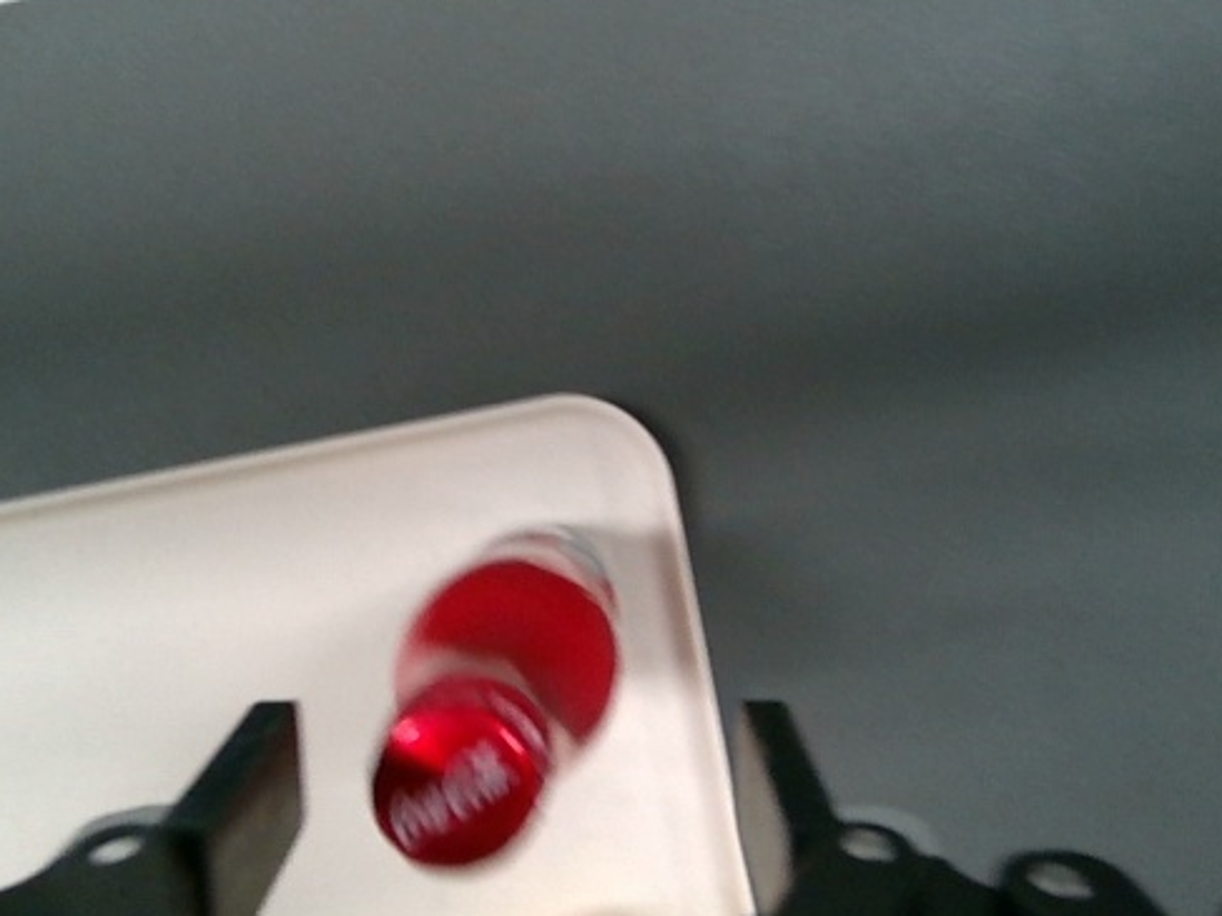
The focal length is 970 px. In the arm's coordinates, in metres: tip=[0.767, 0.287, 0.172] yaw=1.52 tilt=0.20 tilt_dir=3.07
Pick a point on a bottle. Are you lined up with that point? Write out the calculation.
Bottle: at (510, 806)
Where the gripper would land: (521, 682)
Gap right in the picture: about -0.001 m
Gap up in the picture: about -0.021 m
Picture right, in the arm's axes = (cos(yaw), sin(yaw)) = (cos(1.52), sin(1.52)) = (0.051, 0.999)
Picture up, in the arm's axes = (-sin(yaw), cos(yaw)) = (-0.999, 0.051)
Move = gap right * picture right + gap up * picture up = -0.001 * (0.051, 0.999) + (-0.021) * (-0.999, 0.051) = (0.021, -0.002) m
Goal = tip + move = (0.767, 0.287) + (0.021, -0.002) = (0.788, 0.285) m
Length of the move = sqrt(0.021^2 + (-0.002)^2) = 0.021 m
Lined up (within 0.02 m)? 0.021 >= 0.02, so no
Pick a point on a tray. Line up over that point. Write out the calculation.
Tray: at (6, 631)
Where the gripper would land: (521, 682)
Gap right in the picture: about -0.180 m
Gap up in the picture: about -0.008 m (as if seen from straight overhead; perspective puts the point's pixel above the landing spot)
Picture right, in the arm's axes = (cos(yaw), sin(yaw)) = (cos(1.52), sin(1.52)) = (0.051, 0.999)
Picture up, in the arm's axes = (-sin(yaw), cos(yaw)) = (-0.999, 0.051)
Move = gap right * picture right + gap up * picture up = -0.180 * (0.051, 0.999) + (-0.008) * (-0.999, 0.051) = (-0.001, -0.180) m
Goal = tip + move = (0.767, 0.287) + (-0.001, -0.180) = (0.766, 0.107) m
Length of the move = sqrt((-0.001)^2 + (-0.180)^2) = 0.180 m
Lined up before moving (within 0.02 m)? 0.180 >= 0.02, so no
